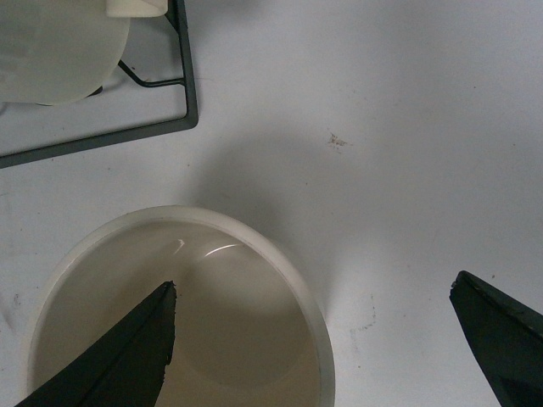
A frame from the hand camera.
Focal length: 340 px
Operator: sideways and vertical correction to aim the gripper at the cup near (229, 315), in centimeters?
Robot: 3 cm to the left, 7 cm down
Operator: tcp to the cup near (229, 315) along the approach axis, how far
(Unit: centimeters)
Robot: 5 cm
